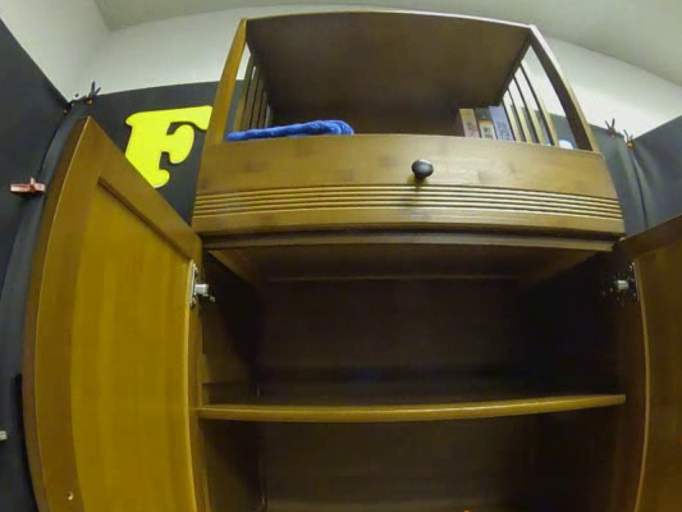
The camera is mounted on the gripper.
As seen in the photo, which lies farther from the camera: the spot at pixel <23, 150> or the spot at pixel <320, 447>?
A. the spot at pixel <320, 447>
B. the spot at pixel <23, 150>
B
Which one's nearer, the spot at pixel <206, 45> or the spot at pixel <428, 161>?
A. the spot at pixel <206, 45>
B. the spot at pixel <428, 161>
B
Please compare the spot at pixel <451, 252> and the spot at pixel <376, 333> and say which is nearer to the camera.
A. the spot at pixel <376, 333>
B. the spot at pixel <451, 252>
B
